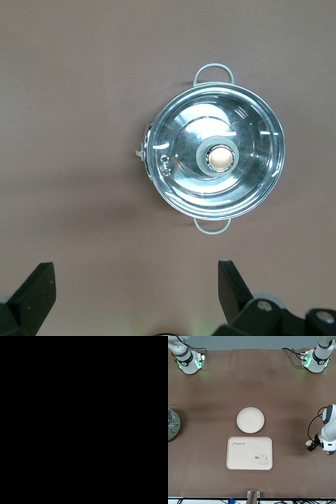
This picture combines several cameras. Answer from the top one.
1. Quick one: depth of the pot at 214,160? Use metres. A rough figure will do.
Roughly 0.43 m.
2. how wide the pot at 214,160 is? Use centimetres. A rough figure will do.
I'd put it at 24 cm.
